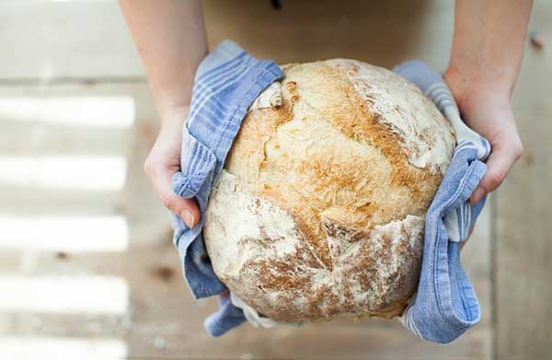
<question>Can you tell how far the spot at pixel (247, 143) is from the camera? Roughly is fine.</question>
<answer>Roughly 813 mm.</answer>
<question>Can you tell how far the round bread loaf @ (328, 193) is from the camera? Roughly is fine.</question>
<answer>Roughly 788 mm.</answer>
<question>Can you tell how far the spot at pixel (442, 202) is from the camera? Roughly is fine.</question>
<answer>Roughly 795 mm.</answer>
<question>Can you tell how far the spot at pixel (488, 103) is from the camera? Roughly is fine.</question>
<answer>Roughly 899 mm.</answer>
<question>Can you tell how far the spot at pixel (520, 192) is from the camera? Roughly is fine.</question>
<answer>Roughly 1129 mm.</answer>
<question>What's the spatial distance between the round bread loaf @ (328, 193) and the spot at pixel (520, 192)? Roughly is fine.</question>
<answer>Roughly 431 mm.</answer>
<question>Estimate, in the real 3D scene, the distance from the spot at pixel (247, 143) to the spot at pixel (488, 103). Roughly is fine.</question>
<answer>Roughly 258 mm.</answer>
